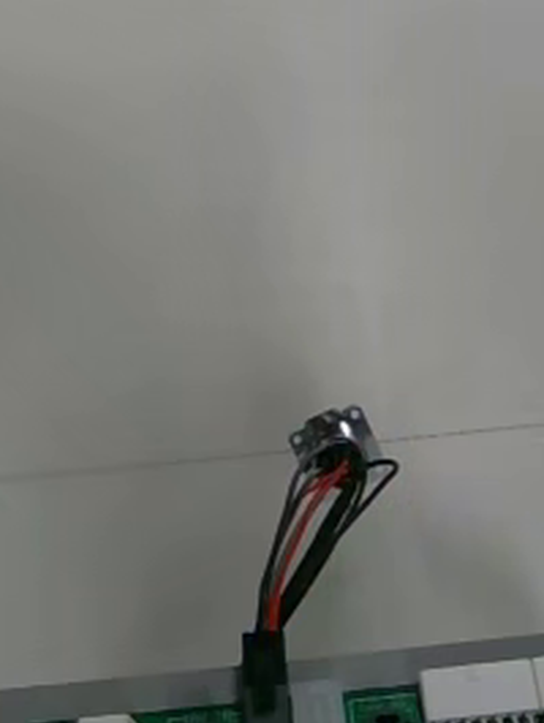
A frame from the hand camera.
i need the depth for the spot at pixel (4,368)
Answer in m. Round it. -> 0.56
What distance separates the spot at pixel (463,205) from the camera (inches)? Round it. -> 23
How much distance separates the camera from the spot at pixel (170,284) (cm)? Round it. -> 57
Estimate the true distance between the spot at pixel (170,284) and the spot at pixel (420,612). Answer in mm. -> 209
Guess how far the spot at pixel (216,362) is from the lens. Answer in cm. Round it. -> 55
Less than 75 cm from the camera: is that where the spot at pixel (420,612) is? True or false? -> true
